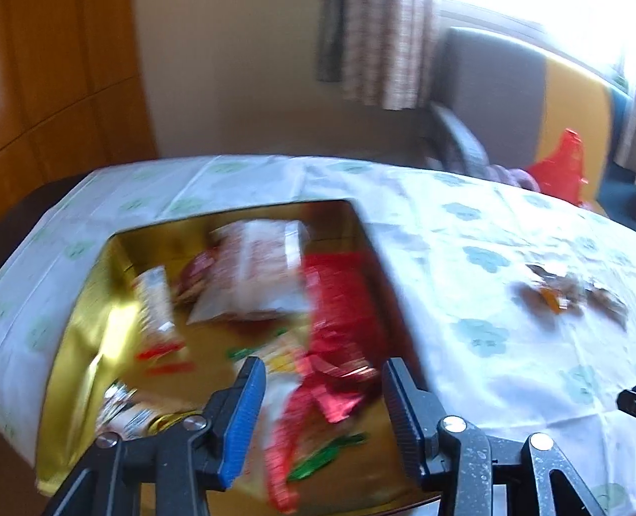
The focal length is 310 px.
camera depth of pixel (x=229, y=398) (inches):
3.4
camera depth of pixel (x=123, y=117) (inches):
46.4
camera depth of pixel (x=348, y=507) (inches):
5.7
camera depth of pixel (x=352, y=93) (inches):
39.5
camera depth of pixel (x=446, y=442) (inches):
2.5
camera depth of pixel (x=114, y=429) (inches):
5.6
